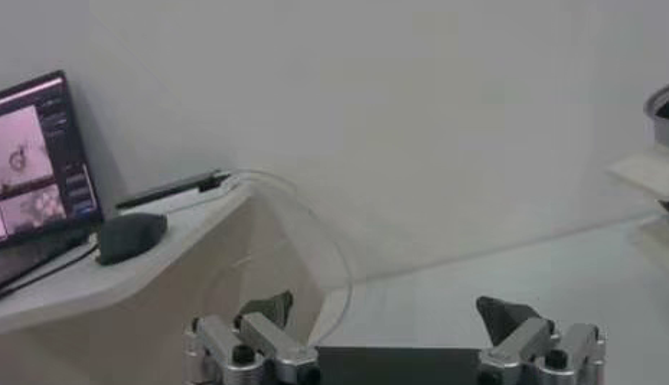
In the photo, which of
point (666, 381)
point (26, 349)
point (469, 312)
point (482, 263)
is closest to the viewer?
point (666, 381)

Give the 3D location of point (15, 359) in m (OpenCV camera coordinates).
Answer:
(-0.626, 0.328, 0.972)

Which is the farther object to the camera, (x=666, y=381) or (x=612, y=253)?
(x=612, y=253)

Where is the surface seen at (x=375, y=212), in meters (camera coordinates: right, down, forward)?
(0.065, 0.031, 0.738)

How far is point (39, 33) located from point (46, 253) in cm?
36.4

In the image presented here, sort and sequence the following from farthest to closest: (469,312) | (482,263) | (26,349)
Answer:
(26,349) > (482,263) > (469,312)

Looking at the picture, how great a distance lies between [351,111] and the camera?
708 millimetres

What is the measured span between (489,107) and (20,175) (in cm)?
76.0

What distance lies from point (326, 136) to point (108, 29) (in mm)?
381

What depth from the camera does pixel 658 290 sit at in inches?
18.91

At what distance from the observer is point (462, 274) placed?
26.58 inches

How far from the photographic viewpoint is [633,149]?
2.073 feet

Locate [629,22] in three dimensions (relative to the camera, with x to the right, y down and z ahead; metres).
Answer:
(0.387, -0.223, 0.595)

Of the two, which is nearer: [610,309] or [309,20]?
[610,309]

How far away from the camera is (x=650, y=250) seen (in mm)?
334

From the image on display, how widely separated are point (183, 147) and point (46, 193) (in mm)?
240

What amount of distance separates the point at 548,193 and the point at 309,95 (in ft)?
1.249

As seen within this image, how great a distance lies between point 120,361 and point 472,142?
2.475 feet

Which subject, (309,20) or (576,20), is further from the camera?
(309,20)

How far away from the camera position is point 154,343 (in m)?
0.890

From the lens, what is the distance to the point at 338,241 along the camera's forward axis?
764 mm

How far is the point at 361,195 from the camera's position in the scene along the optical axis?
2.417 feet

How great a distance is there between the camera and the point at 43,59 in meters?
0.802
